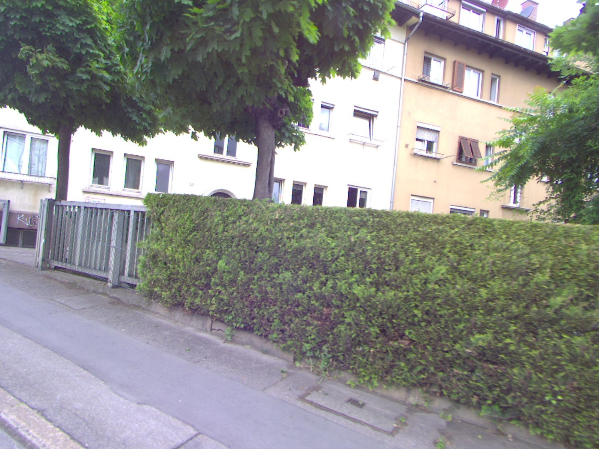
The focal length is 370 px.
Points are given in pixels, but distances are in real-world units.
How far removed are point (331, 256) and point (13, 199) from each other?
1029 cm

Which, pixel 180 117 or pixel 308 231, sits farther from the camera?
pixel 180 117

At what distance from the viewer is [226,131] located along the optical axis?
15.8 ft

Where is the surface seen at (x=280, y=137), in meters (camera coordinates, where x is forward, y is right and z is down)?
(4.83, -0.24, -1.09)

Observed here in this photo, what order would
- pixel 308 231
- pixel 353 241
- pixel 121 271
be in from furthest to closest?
pixel 121 271, pixel 308 231, pixel 353 241

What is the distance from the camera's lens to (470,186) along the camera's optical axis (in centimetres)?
1640

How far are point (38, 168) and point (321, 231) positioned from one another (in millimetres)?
10085

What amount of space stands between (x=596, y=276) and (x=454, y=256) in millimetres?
905

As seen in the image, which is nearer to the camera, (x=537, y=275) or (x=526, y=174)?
(x=537, y=275)

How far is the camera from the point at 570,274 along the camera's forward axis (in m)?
2.56

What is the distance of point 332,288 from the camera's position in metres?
3.44

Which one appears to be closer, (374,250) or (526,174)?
(374,250)

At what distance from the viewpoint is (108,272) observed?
562 centimetres

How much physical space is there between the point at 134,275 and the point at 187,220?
1504 millimetres

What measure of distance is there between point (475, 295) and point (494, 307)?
6.0 inches

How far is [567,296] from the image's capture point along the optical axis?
255 centimetres

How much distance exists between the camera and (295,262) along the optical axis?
3.68 meters

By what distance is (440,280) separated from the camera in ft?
9.77

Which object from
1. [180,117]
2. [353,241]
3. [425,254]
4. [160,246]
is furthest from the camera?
[160,246]

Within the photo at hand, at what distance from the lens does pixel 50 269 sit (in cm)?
660

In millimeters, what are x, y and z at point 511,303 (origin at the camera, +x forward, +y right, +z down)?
(2708, 1558, 559)

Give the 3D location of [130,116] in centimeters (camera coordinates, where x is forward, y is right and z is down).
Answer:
(645, -294, -180)

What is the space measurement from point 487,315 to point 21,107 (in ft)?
23.7
